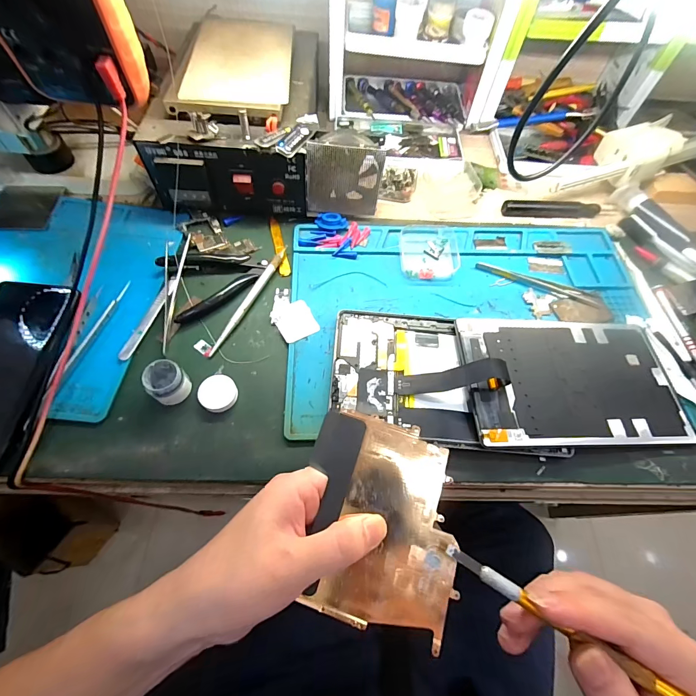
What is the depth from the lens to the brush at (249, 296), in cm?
35.4
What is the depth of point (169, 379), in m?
0.281
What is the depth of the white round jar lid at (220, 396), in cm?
30.5
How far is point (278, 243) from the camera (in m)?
0.390
